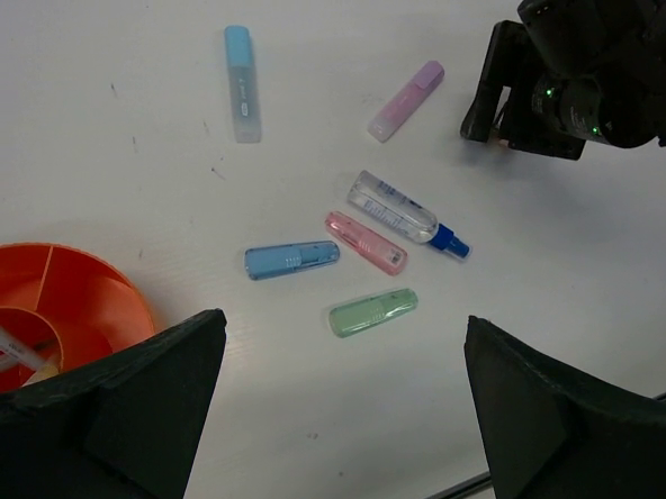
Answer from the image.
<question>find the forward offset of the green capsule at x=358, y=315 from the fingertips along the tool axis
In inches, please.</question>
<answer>6 inches.</answer>
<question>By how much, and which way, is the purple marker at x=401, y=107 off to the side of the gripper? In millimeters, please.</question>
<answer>45 millimeters right.</answer>
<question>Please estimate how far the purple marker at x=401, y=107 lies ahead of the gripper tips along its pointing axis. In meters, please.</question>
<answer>0.34 meters.</answer>
